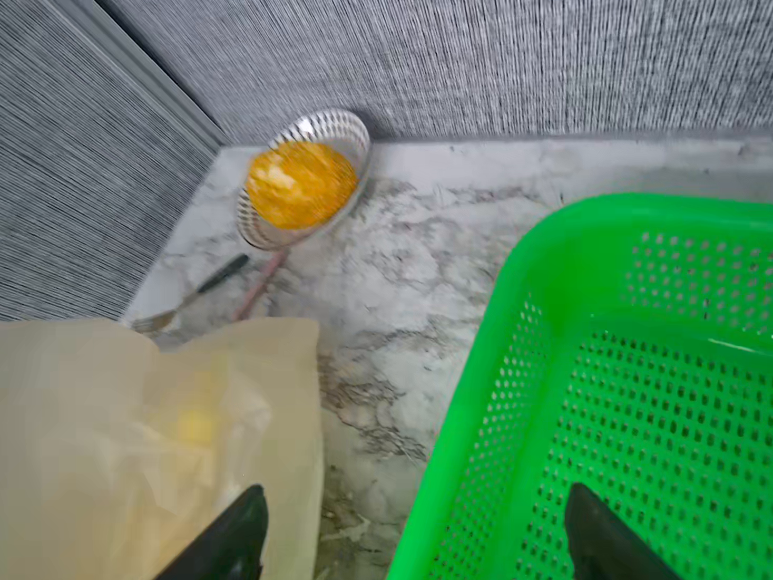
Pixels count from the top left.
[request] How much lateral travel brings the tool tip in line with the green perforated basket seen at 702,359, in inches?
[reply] right: 7.7 inches
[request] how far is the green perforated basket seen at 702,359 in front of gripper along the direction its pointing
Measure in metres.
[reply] 0.142 metres
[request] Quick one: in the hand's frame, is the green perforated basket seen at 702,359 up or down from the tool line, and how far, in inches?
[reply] down: 2.0 inches
